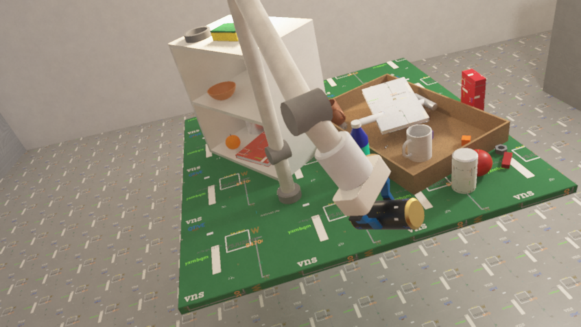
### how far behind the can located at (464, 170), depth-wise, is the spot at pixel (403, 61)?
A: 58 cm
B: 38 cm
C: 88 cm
C

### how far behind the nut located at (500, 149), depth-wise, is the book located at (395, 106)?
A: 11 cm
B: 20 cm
B

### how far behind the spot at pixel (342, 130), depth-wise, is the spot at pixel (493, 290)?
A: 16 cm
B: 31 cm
B

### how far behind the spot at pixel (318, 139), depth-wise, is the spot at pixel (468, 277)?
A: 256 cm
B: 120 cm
B

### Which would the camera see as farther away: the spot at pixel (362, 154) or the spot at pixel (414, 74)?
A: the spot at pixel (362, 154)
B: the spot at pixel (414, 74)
B

